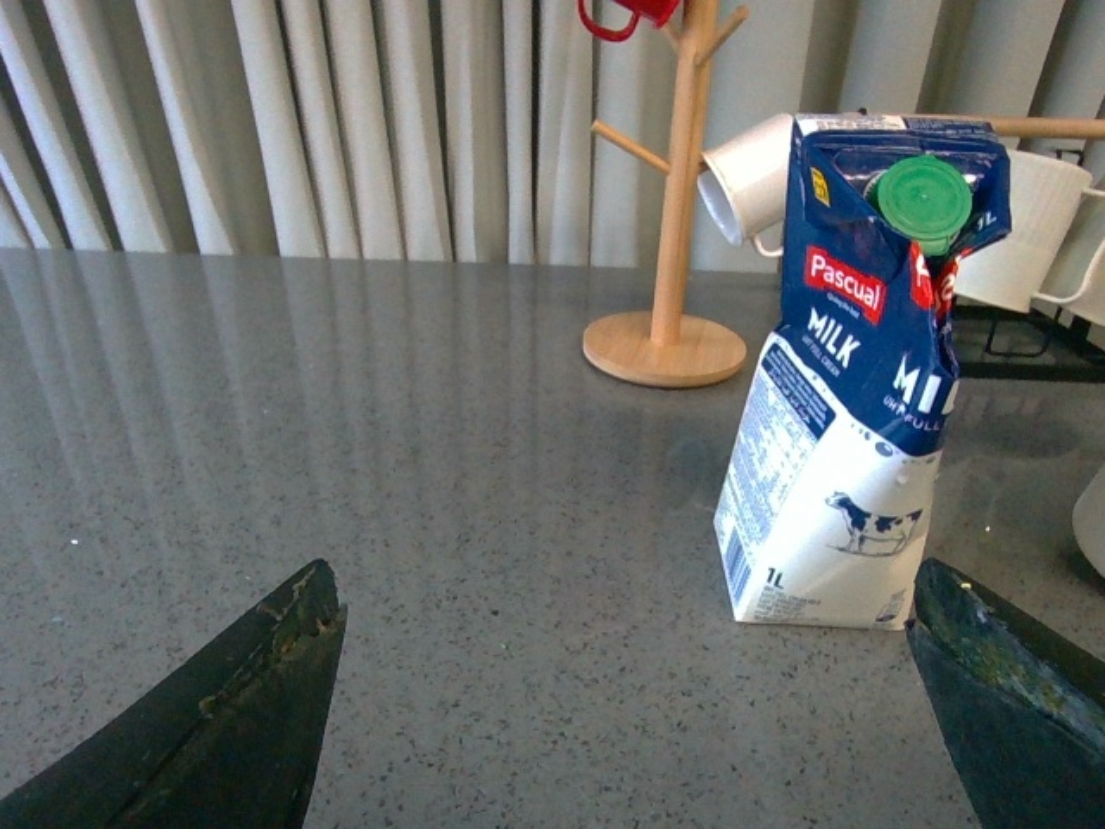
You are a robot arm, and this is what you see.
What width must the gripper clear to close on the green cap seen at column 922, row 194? ~3.0 centimeters
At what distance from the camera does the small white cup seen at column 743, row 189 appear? ~45.1 centimeters
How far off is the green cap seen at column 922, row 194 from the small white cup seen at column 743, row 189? ~24.6 centimeters
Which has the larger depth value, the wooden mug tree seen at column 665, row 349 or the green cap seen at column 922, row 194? the wooden mug tree
